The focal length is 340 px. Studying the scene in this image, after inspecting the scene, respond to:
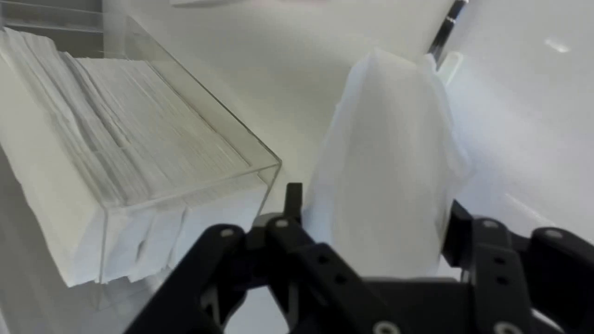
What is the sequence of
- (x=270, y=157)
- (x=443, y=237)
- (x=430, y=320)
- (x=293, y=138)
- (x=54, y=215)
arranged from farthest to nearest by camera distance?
(x=270, y=157), (x=293, y=138), (x=54, y=215), (x=443, y=237), (x=430, y=320)

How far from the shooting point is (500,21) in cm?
18.9

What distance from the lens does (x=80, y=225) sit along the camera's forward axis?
0.219 metres

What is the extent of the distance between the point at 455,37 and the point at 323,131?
118 millimetres

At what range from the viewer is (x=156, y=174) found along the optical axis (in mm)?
272

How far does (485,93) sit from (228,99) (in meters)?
0.239

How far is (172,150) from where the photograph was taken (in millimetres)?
306

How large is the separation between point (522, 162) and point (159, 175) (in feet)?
0.832

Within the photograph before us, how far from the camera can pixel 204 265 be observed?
9.8 cm

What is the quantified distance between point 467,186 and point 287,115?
0.516 ft

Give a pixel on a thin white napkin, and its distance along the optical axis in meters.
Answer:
(395, 167), 0.165 meters

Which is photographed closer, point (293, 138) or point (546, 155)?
point (546, 155)

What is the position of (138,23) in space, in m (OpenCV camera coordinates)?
(-0.204, -0.184, 0.433)

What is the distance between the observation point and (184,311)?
0.082 meters

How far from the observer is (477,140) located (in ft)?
0.690

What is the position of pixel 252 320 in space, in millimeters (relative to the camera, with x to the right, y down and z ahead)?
(-57, 187, 419)

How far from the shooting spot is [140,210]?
231mm
